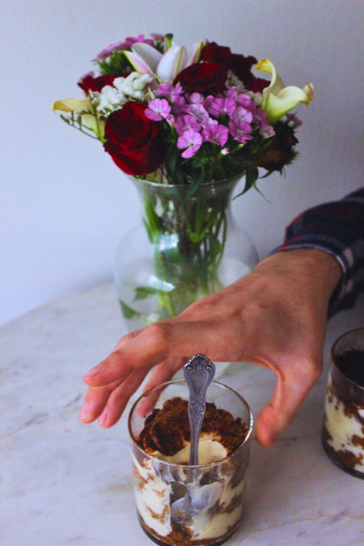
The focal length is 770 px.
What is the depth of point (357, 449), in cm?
62.6
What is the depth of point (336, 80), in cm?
87.2
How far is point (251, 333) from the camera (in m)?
0.628
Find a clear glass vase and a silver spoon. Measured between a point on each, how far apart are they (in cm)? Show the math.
Clear glass vase: at (179, 250), depth ≈ 70.7 cm
Silver spoon: at (197, 396), depth ≈ 56.6 cm
Offset across the image ≈ 11.2 cm
Depth offset = 70.7 − 56.6 = 14.1 cm
Total distance = √(offset across the image² + depth offset²) = √(11.2² + 14.1²) = 18.0 cm
